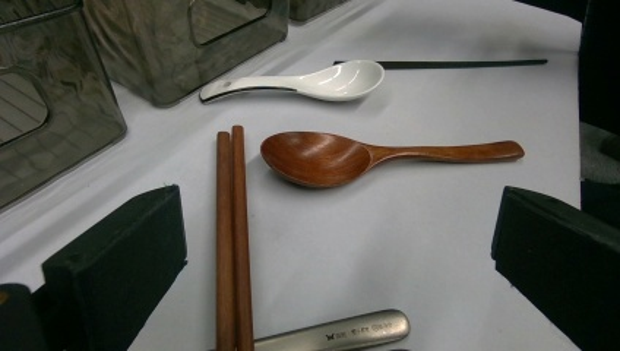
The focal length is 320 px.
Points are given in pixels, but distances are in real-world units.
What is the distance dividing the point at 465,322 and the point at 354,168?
95 mm

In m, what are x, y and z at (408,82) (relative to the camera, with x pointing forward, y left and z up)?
(0.278, -0.087, 0.081)

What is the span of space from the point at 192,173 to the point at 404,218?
0.125 m

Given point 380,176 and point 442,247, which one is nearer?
point 442,247

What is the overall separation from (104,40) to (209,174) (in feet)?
0.364

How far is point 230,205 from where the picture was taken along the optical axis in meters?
0.163

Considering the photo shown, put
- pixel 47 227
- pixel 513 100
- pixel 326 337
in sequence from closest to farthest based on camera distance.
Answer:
1. pixel 326 337
2. pixel 47 227
3. pixel 513 100

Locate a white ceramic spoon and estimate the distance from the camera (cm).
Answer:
(315,81), 24.0 cm

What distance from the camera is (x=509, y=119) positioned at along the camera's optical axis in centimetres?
26.1

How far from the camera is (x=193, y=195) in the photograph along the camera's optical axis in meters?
0.174

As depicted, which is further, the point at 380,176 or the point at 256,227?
the point at 380,176

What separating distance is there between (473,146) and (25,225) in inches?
10.39

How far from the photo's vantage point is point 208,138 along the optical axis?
20.4cm

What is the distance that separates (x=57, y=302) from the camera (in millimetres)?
50

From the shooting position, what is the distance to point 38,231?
0.492 ft

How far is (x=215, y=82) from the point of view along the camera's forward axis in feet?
0.745

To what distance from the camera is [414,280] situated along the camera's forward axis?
158 millimetres

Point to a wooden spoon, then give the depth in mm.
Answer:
(322, 157), 185 mm

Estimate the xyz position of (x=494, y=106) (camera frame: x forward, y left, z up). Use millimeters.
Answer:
(271, -159, 60)
